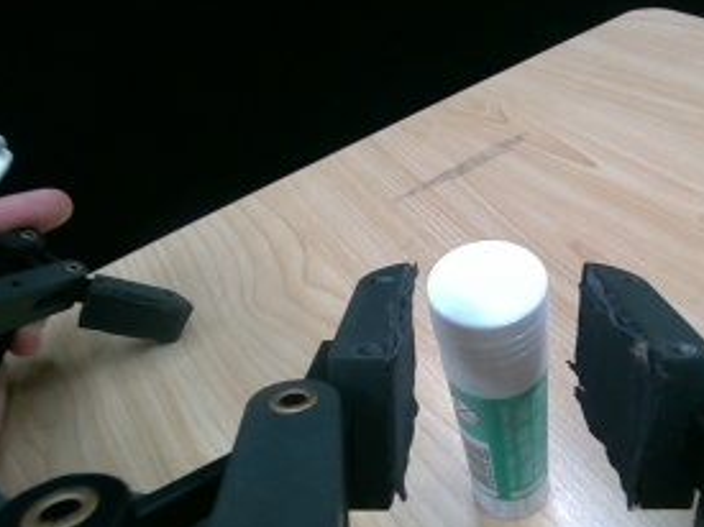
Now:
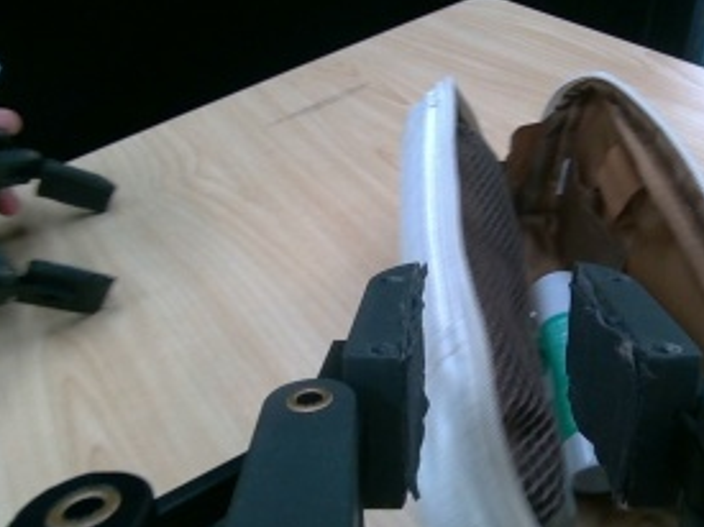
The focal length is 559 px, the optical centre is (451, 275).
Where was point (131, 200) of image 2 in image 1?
[213, 321]
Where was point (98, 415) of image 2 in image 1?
out of view
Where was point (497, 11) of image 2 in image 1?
[675, 27]
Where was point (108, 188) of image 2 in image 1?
[183, 310]
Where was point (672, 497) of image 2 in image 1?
on the gripper
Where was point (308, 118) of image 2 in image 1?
[453, 189]
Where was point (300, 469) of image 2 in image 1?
on the gripper
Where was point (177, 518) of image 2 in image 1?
on the gripper
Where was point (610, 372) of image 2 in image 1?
on the gripper
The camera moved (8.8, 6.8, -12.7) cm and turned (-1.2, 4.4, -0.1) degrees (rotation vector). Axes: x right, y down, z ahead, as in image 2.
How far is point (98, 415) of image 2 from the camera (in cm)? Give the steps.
Same point in image 1: out of view, so can't triangulate
Estimated depth ≈ 25.7 cm
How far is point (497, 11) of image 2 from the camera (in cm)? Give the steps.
Same point in image 1: (675, 27)
Lens distortion: small
Without the rotation = (675, 27) rotated by (1.2, -4.4, 0.1) degrees = (629, 20)
Disparity in x = 629 - 497 = 132 px
Pixels from centre = 629 - 451 = 178 px
Depth = (focal length · move right - pixels from centre · move ahead) / disparity = (559 · 8.8 - 178 · (-12.7)) / 132 = (4919.2 - (-2260.6)) / 132 = 7179.8 / 132 = 54.4 cm
